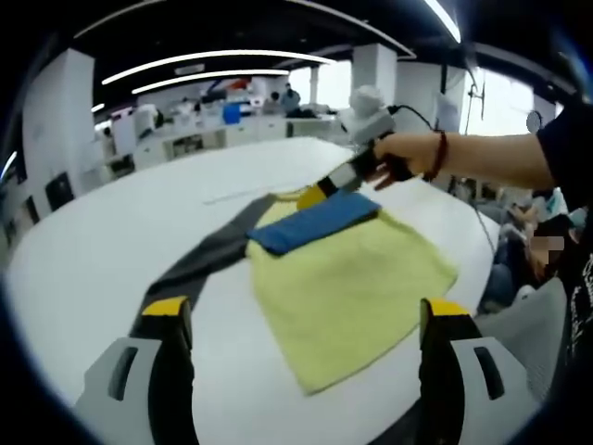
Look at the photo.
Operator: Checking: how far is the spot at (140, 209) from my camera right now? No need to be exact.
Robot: about 0.44 metres
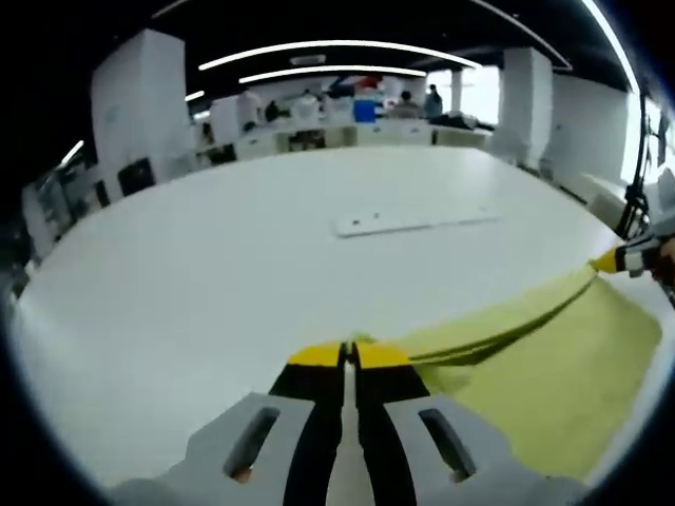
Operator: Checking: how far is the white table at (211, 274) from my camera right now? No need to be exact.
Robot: about 0.23 metres
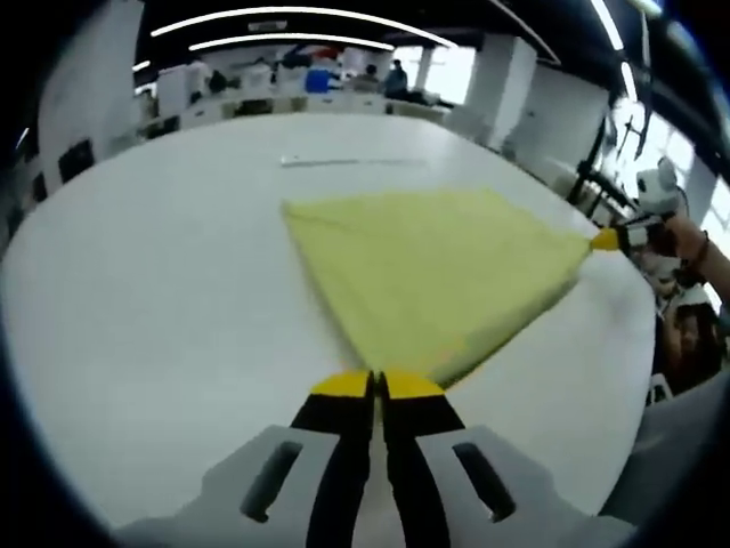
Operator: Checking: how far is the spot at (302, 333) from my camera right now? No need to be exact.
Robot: about 0.15 metres
